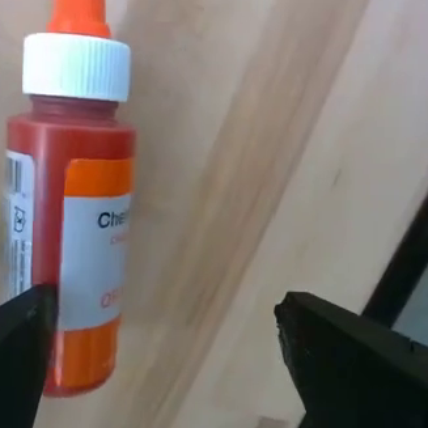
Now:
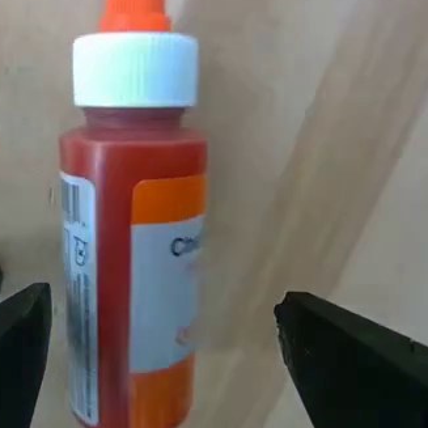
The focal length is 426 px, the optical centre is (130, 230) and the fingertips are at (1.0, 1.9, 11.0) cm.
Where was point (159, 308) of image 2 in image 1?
[86, 272]
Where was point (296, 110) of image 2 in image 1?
[215, 111]
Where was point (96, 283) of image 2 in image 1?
[31, 248]
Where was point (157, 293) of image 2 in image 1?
[85, 259]
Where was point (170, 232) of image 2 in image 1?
[99, 206]
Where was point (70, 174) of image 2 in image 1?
[14, 151]
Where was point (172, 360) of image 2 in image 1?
[99, 321]
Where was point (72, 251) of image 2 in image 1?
[12, 220]
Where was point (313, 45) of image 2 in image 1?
[230, 57]
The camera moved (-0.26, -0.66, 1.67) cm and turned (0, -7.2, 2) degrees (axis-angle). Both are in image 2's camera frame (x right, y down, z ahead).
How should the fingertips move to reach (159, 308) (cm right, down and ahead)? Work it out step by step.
Same point in image 1: (86, 272)
Lens distortion: small
Corrected for the turn = (86, 272) rotated by (0, 7.2, -2) degrees = (141, 272)
Parallax in y = 272 − 308 = -36 px
Pixels from centre = 272 − 230 = 42 px
Depth = (focal length × move down − pixels from centre × move ahead) / parallax = (426 × (-0.66) − 42 × 1.67) / (-36) = (-281.16 − 70.14) / (-36) = -351.3 / (-36) = 9.8 cm
Right of the camera = (x − centre x) × depth / focal length = (159 − 130) × 9.8 / 426 = 0.7 cm
Down from the camera = (y − centre y) × depth / focal length = (308 − 230) × 9.8 / 426 = 1.8 cm
From the fingertips = (right, down, depth) − fingertips = (0.7, 1.8, 9.8) − (1.0, 1.9, 11.0) = (-0.3, -0.1, -1.2) cm
Between the fingers? yes
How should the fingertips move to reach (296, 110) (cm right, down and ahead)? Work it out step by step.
Same point in image 1: (215, 111)
Lens distortion: small
Corrected for the turn = (215, 111) rotated by (0, 7.2, -2) degrees = (268, 103)
Parallax in x = 268 − 296 = -28 px
Pixels from centre = 268 − 130 = 138 px
Depth = (focal length × move right − pixels from centre × move ahead) / parallax = (426 × (-0.26) − 138 × 1.67) / (-28) = (-110.76 − 230.46) / (-28) = -341.22 / (-28) = 12.2 cm
Right of the camera = (x − centre x) × depth / focal length = (296 − 130) × 12.2 / 426 = 4.8 cm
Down from the camera = (y − centre y) × depth / focal length = (110 − 230) × 12.2 / 426 = -3.4 cm
From the fingertips = (right, down, depth) − fingertips = (4.8, -3.4, 12.2) − (1.0, 1.9, 11.0) = (3.8, -5.3, 1.2) cm
Between the fingers? no
